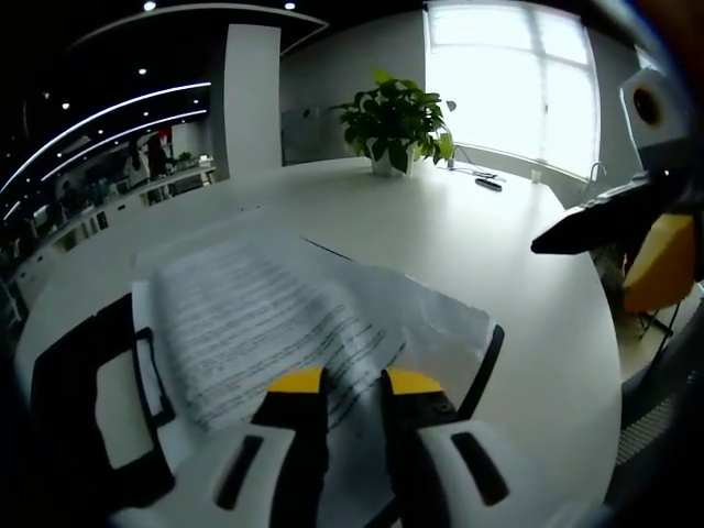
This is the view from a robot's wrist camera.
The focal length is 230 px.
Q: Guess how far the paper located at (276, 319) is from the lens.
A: 6.2 in
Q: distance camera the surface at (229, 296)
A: 6.9 in
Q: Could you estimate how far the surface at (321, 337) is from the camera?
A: 5.6 in
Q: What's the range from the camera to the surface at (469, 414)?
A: 3.9 in
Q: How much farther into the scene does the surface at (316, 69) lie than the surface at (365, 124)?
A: 72.5 in
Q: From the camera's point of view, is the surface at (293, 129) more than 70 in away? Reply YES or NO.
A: YES
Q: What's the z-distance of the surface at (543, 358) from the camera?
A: 4.8 in
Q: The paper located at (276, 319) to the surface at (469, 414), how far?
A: 5.6 in
